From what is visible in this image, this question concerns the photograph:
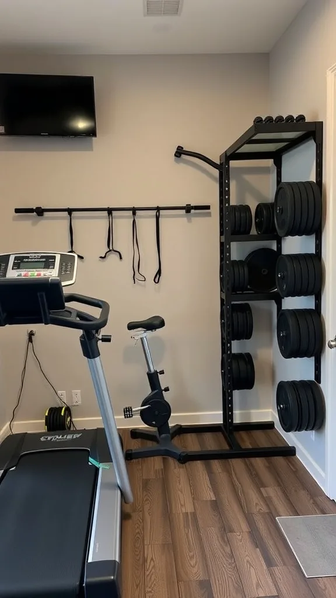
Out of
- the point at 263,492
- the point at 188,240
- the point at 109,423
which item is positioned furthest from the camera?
the point at 188,240

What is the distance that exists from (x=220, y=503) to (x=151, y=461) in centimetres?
65

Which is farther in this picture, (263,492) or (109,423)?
(263,492)

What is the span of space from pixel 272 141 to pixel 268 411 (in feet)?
6.75

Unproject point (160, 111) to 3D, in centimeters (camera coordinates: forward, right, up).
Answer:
(315, -5, 139)

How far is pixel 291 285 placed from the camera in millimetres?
2410

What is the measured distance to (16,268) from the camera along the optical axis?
6.43 feet

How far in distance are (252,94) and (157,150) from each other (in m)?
0.83

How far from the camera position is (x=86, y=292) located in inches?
128

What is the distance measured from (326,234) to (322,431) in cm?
114

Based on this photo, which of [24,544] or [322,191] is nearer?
[24,544]

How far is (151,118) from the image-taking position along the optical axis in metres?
3.15

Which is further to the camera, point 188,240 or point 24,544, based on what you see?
point 188,240

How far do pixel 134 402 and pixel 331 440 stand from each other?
5.08 ft

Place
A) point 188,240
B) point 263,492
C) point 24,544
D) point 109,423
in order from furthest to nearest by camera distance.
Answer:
point 188,240, point 263,492, point 109,423, point 24,544

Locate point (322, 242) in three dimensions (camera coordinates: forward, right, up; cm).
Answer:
(241, 88, 32)

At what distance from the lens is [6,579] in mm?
1562

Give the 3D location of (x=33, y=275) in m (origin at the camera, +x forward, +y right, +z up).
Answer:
(1.95, -0.62, 0.11)

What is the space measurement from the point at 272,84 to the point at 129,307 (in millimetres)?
1972

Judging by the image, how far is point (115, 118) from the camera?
3131 mm

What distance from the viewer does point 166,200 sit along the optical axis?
3207 mm

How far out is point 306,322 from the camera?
2441 mm

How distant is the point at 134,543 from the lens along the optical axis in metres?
2.10
